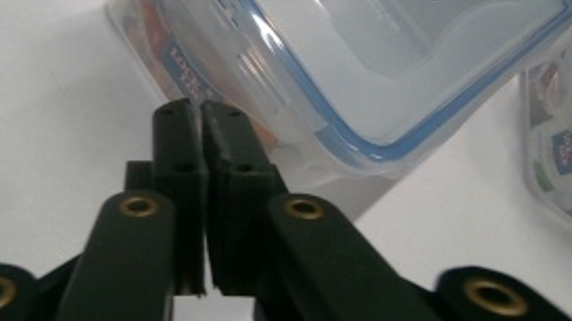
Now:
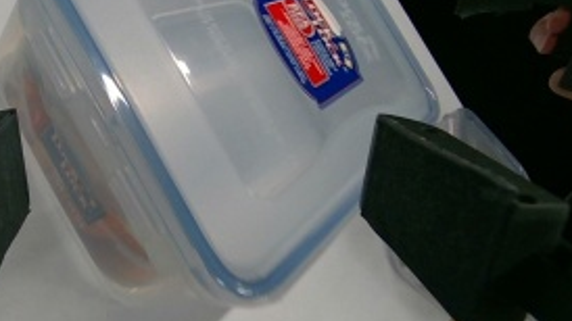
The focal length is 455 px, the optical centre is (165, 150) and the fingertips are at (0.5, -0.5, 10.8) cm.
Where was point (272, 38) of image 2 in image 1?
out of view
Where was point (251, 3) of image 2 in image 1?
out of view
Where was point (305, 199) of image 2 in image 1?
[430, 80]
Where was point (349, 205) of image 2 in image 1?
[481, 85]
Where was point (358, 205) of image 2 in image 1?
[489, 88]
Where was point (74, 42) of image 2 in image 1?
out of view
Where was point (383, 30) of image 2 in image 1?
out of view
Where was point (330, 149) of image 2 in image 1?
[449, 37]
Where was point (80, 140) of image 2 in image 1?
[201, 41]
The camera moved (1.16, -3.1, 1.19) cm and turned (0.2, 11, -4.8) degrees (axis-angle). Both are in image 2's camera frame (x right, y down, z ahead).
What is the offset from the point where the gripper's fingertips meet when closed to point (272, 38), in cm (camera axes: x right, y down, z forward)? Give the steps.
Same point in image 1: out of view, so can't triangulate
Depth by eye ≈ 16.1 cm
Right of the camera = (x - centre x) * depth / focal length = (272 - 165) * 16.1 / 455 = 3.8 cm
Down from the camera = (y - centre y) * depth / focal length = (38 - 150) * 16.1 / 455 = -4.0 cm
Offset = (right, down, depth) - fingertips = (3.8, -4.0, 16.1) - (0.5, -0.5, 10.8) = (3.3, -3.5, 5.3) cm
Would the fingertips close on that exact spot? no
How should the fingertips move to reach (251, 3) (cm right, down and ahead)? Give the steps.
Same point in image 1: out of view, so can't triangulate
Depth by eye ≈ 16.2 cm
Right of the camera = (x - centre x) * depth / focal length = (251 - 165) * 16.2 / 455 = 3.1 cm
Down from the camera = (y - centre y) * depth / focal length = (3 - 150) * 16.2 / 455 = -5.2 cm
Offset = (right, down, depth) - fingertips = (3.1, -5.2, 16.2) - (0.5, -0.5, 10.8) = (2.6, -4.7, 5.4) cm
Would the fingertips close on that exact spot? no
